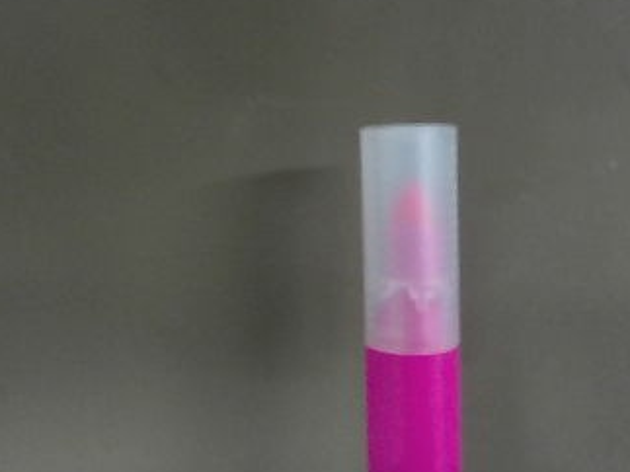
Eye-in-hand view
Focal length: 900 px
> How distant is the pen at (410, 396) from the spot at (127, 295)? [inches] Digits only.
2.6
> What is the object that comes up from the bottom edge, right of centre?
It looks like a bright pink marker or pen with a cloudy, see-through cap.
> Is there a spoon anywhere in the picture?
No, there is no spoon in view.
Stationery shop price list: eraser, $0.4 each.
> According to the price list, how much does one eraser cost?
$0.4
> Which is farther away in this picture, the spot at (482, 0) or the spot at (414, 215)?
spot at (482, 0)
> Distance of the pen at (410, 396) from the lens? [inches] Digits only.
5.6
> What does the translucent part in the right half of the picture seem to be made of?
It seems to be made of plastic.
